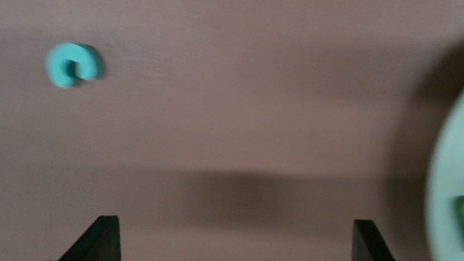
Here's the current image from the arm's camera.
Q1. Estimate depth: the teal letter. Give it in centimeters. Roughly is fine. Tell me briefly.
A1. It's 21 cm away.

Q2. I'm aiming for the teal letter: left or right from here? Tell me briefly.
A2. Pretty sure it's left.

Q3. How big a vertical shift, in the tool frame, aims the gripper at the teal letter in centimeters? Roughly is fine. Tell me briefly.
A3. Around 7 cm up, I think.

